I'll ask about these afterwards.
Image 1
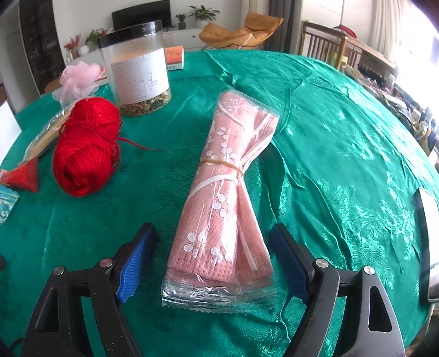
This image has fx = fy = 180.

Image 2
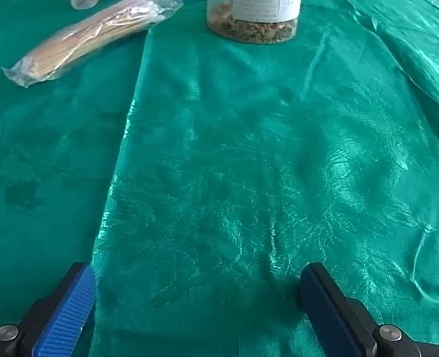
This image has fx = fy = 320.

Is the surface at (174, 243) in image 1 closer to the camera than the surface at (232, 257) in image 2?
Yep.
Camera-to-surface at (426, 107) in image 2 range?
About 19.6 cm.
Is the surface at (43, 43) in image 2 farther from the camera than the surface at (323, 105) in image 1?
Nope.
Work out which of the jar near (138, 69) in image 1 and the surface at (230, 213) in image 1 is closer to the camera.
The surface at (230, 213) in image 1.
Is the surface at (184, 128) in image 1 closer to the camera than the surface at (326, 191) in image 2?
Nope.
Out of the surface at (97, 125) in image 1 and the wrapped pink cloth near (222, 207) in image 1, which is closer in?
The wrapped pink cloth near (222, 207) in image 1.
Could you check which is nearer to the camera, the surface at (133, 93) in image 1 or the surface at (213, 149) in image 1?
The surface at (213, 149) in image 1.
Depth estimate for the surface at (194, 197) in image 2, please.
About 14.1 cm.
